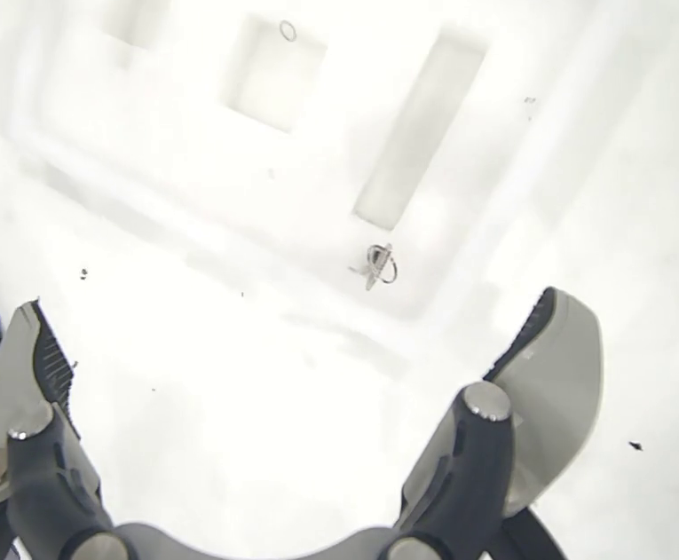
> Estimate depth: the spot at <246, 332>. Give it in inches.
11.6in.
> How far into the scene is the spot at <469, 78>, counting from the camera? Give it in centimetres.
21.3cm.
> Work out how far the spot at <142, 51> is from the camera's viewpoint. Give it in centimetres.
23.9cm.
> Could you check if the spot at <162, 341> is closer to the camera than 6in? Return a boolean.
False
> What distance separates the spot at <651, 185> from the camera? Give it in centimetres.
23.5cm.
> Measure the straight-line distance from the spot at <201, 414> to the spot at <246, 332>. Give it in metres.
0.080m.
